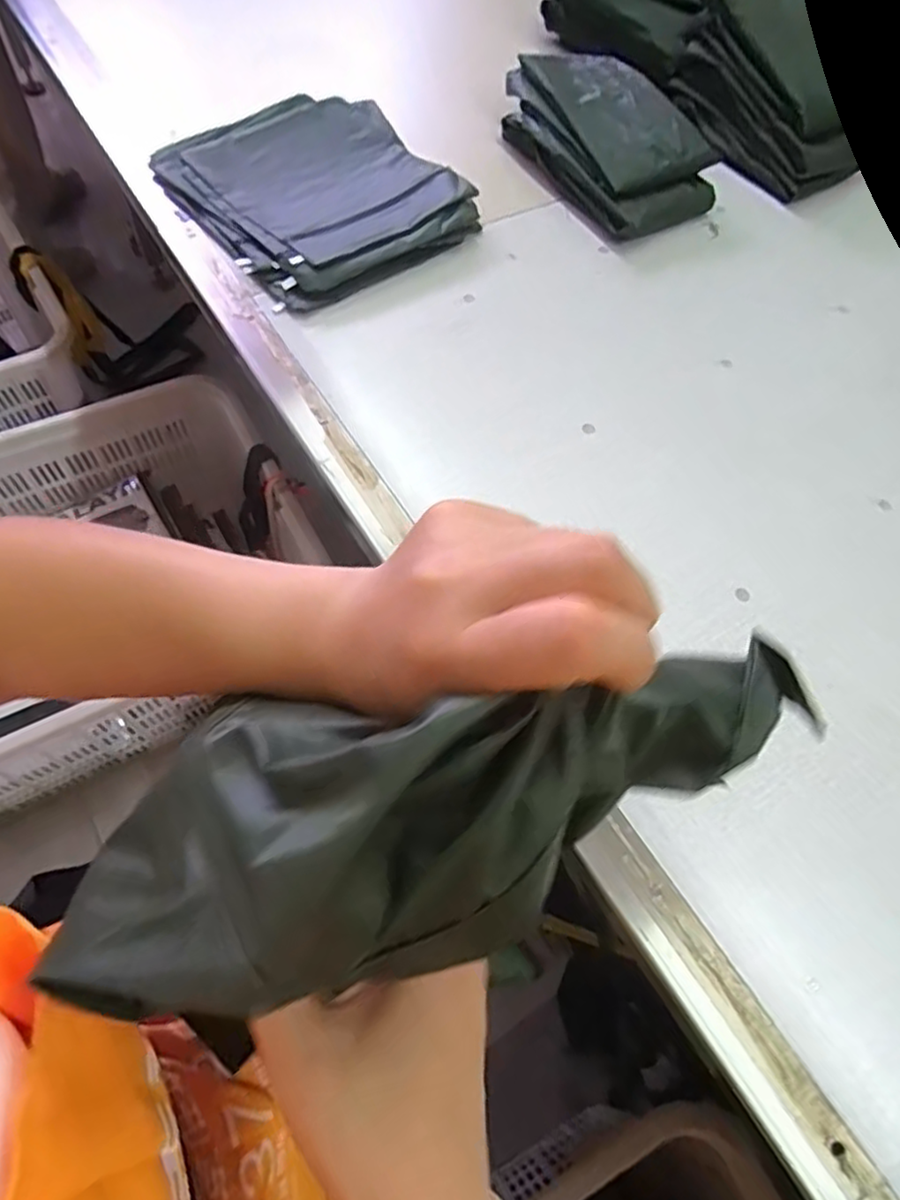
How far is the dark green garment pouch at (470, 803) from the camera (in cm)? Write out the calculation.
Edge pixels: (125, 818), (820, 732)
Actual size ≈ 18.8 cm
Apparent size = sqrt((820 - 125)^2 + (818 - 732)^2) = 700 px
Focal length ≈ 660 px
Distance from the camera = focal length * actual size / apparent size = 660 * 18.8 / 700 = 17.7 cm
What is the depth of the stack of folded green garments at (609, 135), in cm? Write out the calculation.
Edge pixels: (520, 54), (693, 219)
Actual size ≈ 34.4 cm
Apparent size = sqrt((693 - 520)^2 + (219 - 54)^2) = 239 px
Distance from the camera = focal length * actual size / apparent size = 660 * 34.4 / 239 = 95.0 cm
